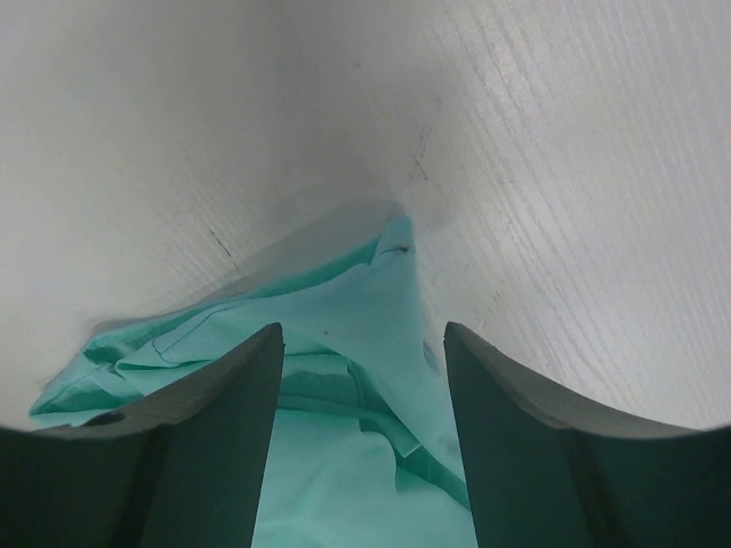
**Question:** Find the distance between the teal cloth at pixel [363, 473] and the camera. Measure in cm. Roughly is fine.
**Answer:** 20 cm

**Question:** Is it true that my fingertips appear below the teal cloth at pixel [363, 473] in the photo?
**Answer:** no

